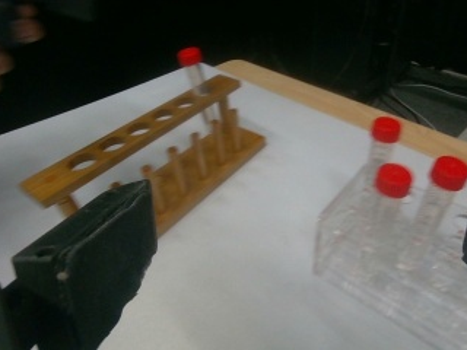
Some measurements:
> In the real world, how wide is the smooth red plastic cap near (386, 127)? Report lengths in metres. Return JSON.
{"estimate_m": 0.019}
